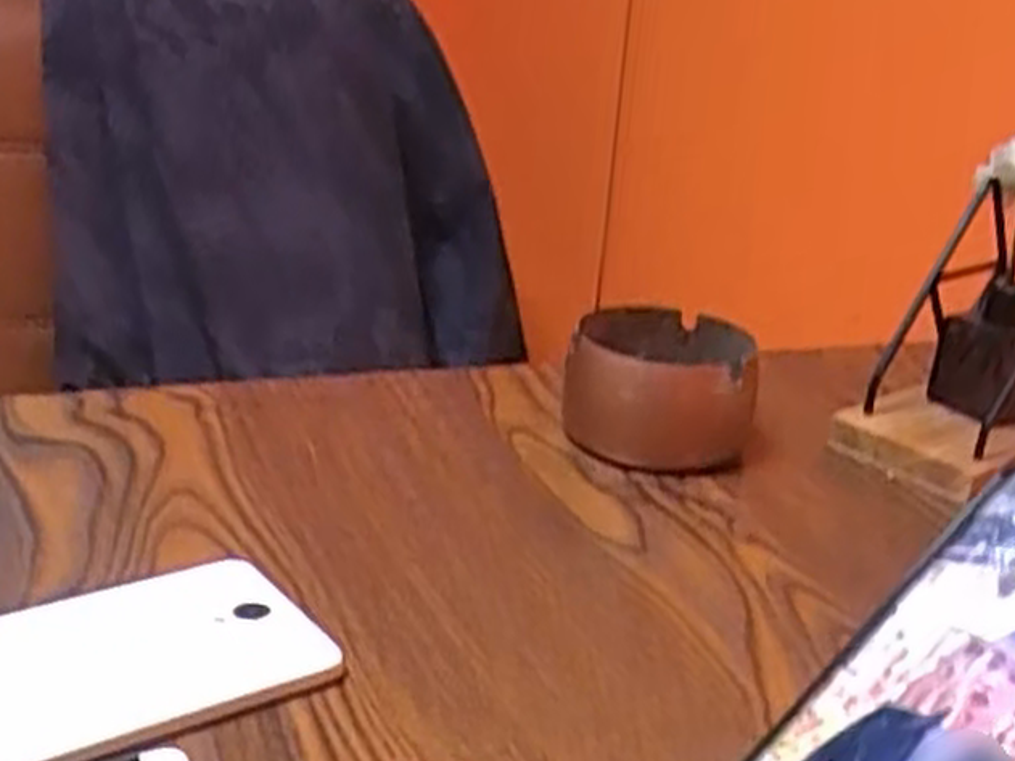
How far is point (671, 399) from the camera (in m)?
0.560
